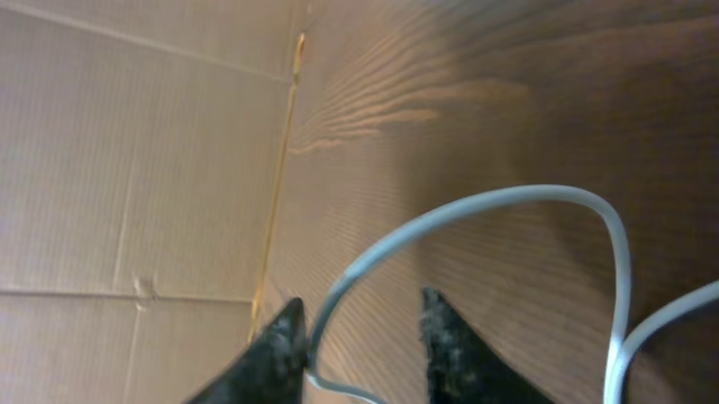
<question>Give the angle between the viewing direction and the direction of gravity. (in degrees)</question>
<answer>67 deg.</answer>
